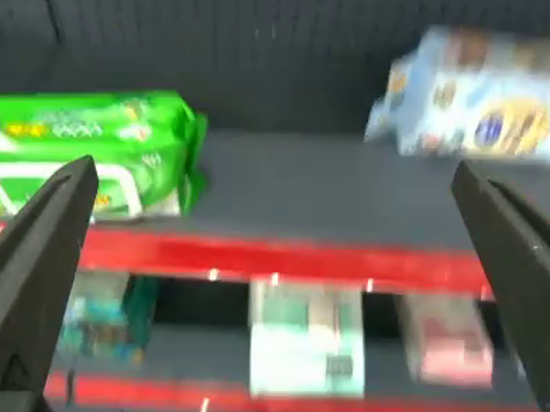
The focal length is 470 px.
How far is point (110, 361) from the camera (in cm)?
73.0
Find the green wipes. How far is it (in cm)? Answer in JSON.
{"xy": [68, 146], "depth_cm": 34.5}
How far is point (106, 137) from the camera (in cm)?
34.7
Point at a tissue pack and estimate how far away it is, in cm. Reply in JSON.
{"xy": [526, 95], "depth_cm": 41.2}
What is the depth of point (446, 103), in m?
0.43
